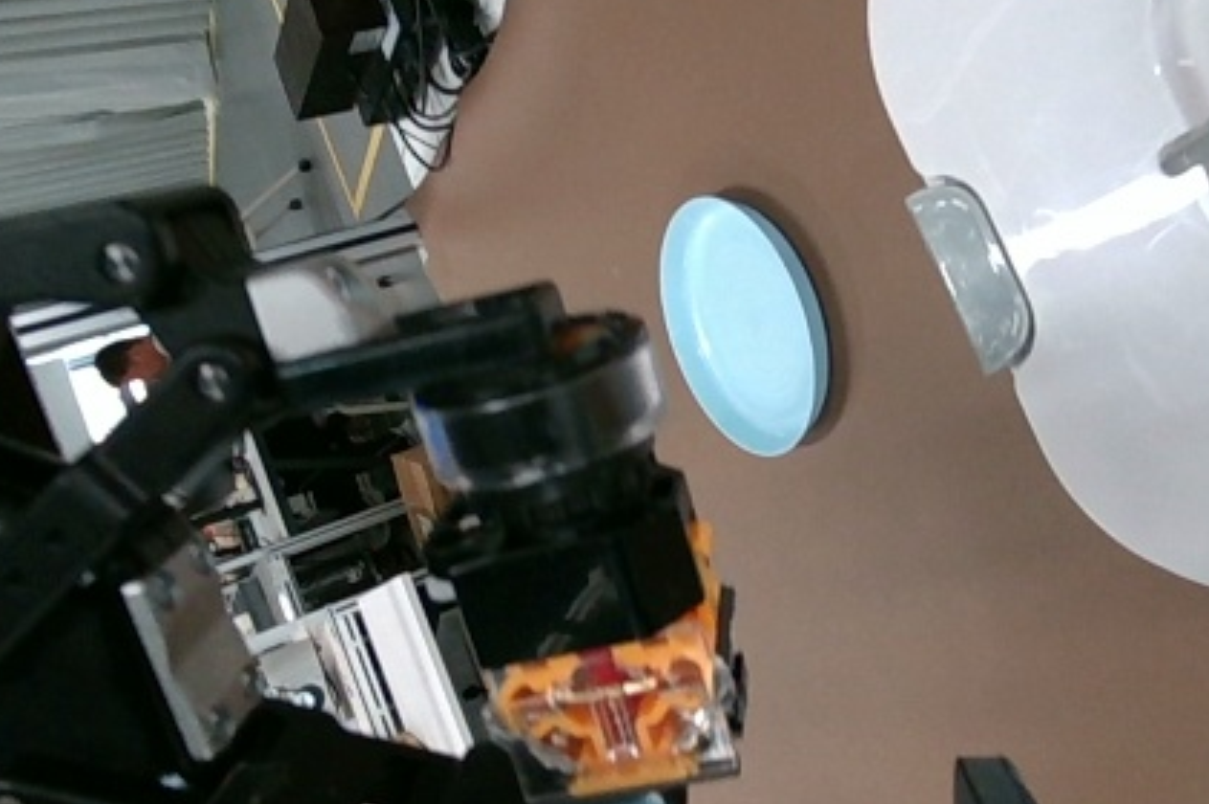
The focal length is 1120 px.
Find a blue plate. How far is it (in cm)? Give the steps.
Location: (745, 325)
Edge pixels: (686, 206), (802, 437)
Size in the image = √((802 - 686)² + (437 - 206)²) = 258 px
Physical size ≈ 18.2 cm
Distance = focal length × physical size / size in the image = 1120 × 18.2 / 258 = 79.0 cm
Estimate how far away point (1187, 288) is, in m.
0.30
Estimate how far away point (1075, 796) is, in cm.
63.6
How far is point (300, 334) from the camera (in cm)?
15.1
